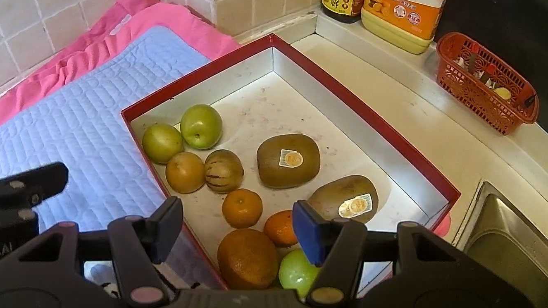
Seen from the camera, does the pink cloth located at (138,12) appear farther or closer than the striped fruit located at (223,171)?

Farther

In the camera view, which way is the red basket located at (485,82) from the red box located at (278,107): left or right?

Right

Compared to the large orange located at (247,258), is the pink cloth located at (138,12) down or up on screen?

Up

relative to the camera, is the large orange located at (247,258) farther or closer than the red box located at (278,107)?

Closer

To reach where the large orange located at (247,258) sits, must the red basket located at (485,82) move closer to the camera or farther from the camera?

Closer

Given that the pink cloth located at (138,12) won't move, must the large orange located at (247,258) go left or right to reach it?

Left

Which horizontal direction in the frame leads the striped fruit located at (223,171) to the red basket located at (485,82)?

Right

Considering the gripper fingers open to 4 inches, is the striped fruit located at (223,171) narrow enough to fit between them?

Yes

